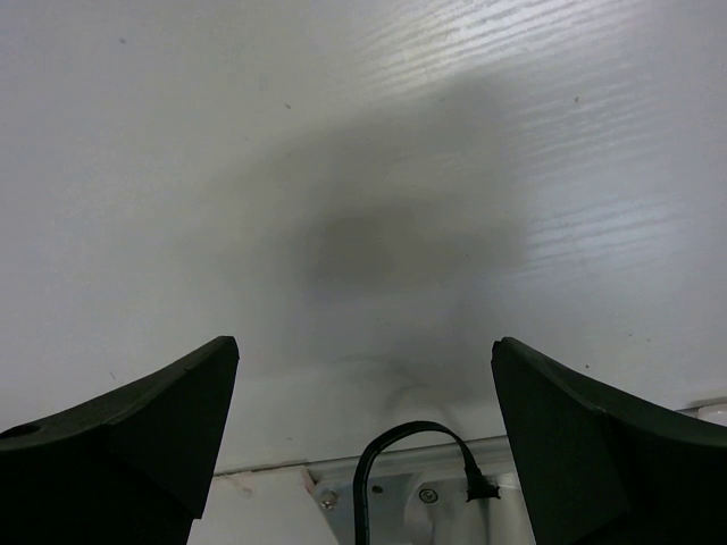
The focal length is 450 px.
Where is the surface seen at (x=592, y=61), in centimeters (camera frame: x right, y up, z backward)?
(7.9, 7.8, -15.9)

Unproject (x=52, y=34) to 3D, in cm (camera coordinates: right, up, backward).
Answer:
(-13.8, 10.5, -19.1)

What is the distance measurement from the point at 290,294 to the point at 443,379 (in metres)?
0.087

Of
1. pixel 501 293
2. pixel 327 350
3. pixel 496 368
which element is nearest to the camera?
pixel 496 368

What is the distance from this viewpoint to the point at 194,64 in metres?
0.185

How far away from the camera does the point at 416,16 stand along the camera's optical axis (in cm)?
16.4

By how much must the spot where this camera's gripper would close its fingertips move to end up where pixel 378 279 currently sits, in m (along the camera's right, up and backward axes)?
(0.006, 0.021, -0.059)

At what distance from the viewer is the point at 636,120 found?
0.536ft

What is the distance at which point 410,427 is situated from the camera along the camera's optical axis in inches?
9.29

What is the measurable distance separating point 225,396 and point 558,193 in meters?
0.145

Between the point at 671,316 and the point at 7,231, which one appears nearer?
the point at 671,316

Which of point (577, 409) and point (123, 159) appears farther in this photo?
point (123, 159)

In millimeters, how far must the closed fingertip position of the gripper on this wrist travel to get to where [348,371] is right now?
88

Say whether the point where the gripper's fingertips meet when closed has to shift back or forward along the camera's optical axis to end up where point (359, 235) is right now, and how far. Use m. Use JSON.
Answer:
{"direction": "forward", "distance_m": 0.053}

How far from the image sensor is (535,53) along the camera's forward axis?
0.528ft

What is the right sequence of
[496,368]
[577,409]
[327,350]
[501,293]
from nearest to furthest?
1. [577,409]
2. [496,368]
3. [501,293]
4. [327,350]

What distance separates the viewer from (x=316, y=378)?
0.237 meters

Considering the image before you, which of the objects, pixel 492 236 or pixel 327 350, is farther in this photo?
pixel 327 350

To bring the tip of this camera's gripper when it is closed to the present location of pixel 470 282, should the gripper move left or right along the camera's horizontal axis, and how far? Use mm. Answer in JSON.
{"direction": "right", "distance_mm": 47}

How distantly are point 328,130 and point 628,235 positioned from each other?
0.130 meters

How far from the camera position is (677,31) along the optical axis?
151mm

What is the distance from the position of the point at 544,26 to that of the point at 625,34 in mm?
27

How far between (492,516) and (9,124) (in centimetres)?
29.6

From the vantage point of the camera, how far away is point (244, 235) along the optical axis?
0.212m

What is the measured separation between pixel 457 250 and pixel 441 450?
0.111 metres

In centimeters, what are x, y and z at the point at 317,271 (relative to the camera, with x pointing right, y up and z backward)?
(-2.6, 0.3, -21.2)

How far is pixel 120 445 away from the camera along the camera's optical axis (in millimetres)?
77
